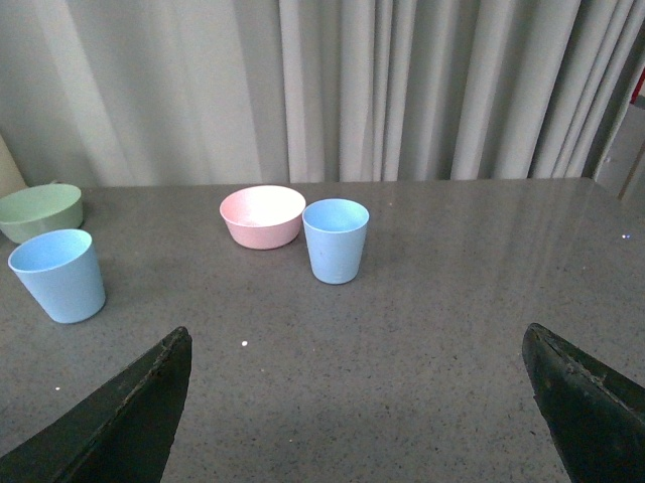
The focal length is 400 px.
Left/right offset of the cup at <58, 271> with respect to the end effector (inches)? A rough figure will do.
Approximately 10 inches left.
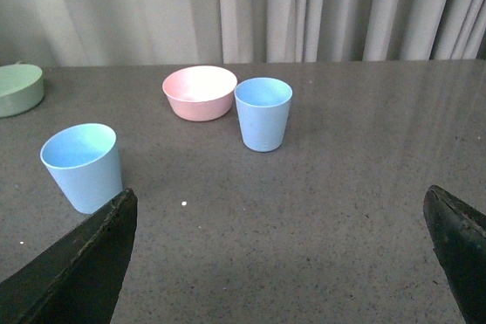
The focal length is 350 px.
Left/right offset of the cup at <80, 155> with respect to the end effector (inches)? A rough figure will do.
Approximately 8 inches left.
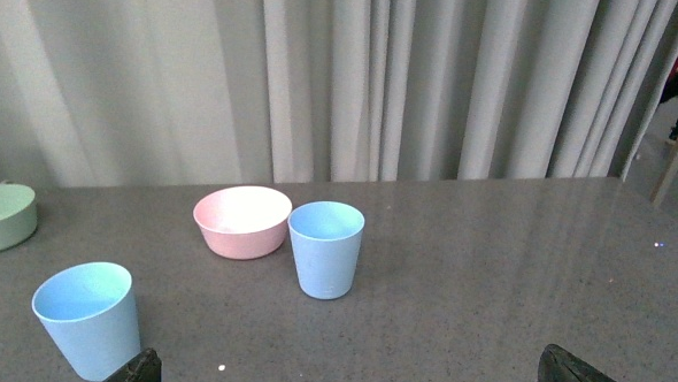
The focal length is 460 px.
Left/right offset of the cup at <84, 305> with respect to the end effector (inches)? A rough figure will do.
Approximately 8 inches left.
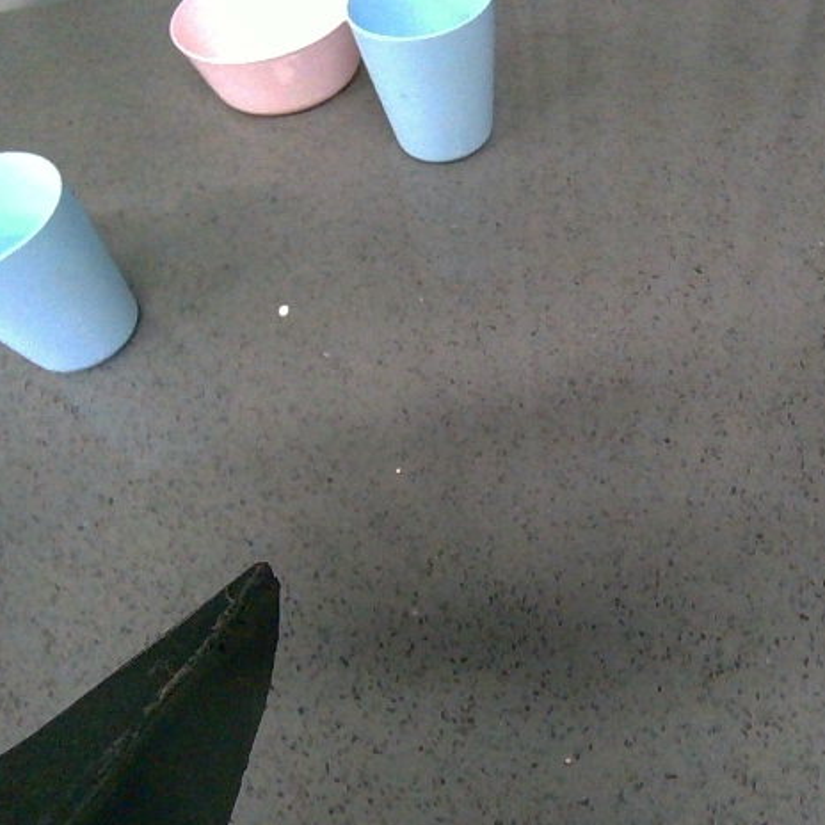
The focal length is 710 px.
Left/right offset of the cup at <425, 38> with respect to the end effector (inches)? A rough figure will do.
Approximately 2 inches left.
